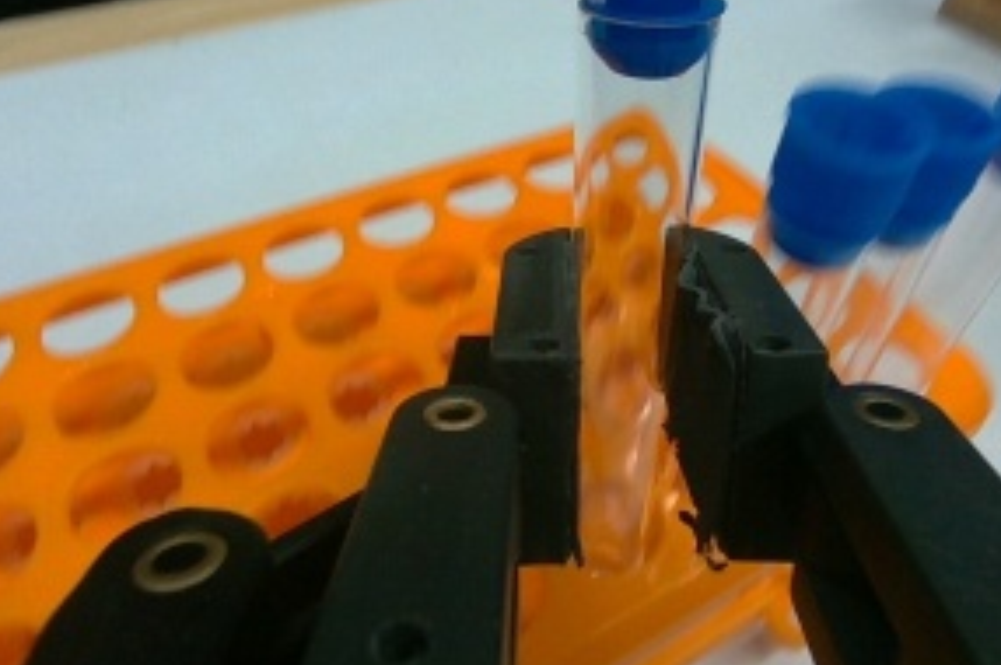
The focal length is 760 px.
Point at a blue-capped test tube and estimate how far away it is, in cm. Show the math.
Position in the image: (855, 141)
Edge pixels: (770, 176), (879, 230)
Size in the image = √((879 − 770)² + (230 − 176)²) = 122 px
Physical size ≈ 1.4 cm
Distance = focal length × physical size ÷ size in the image = 760 × 1.4 ÷ 122 = 8.7 cm
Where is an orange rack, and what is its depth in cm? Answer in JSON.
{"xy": [190, 379], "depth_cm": 14.6}
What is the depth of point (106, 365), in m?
0.147
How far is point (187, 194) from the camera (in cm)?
26.0
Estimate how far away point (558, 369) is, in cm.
7.4
